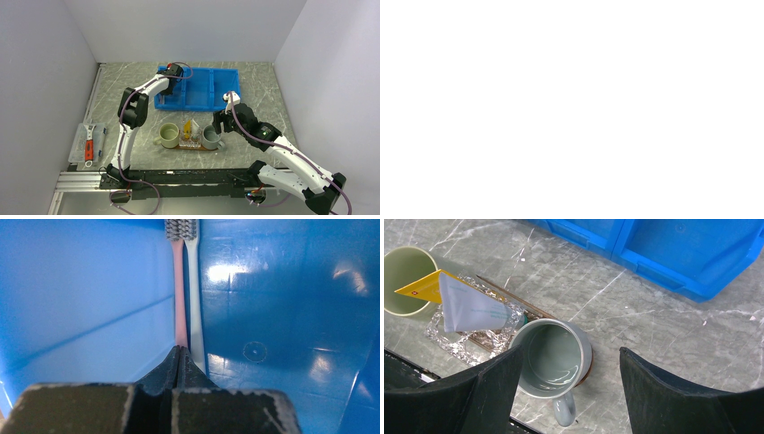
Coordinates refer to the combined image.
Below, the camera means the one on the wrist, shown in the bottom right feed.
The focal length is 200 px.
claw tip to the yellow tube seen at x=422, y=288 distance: 15 centimeters
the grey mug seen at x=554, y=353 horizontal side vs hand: Left
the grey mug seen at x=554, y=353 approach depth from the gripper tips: 8 centimeters
